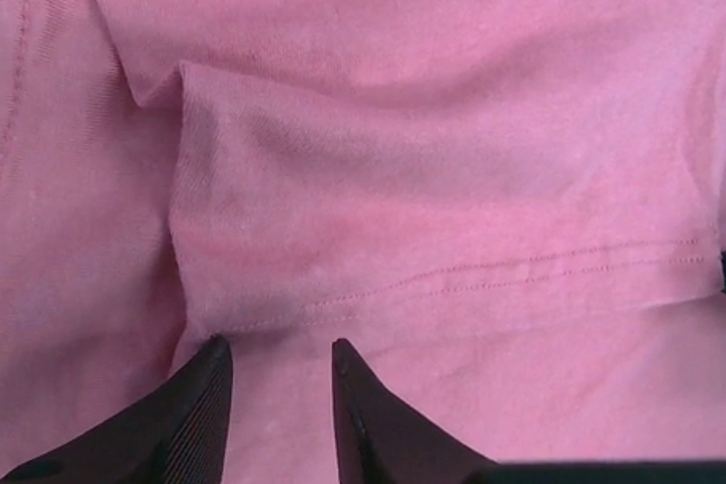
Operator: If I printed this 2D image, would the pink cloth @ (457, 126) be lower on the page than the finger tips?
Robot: No.
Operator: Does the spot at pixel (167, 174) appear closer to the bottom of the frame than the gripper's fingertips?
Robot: No.
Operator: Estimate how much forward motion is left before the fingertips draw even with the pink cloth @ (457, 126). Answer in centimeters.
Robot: 5 cm.
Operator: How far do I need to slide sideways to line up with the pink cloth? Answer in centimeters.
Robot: Right 5 cm.
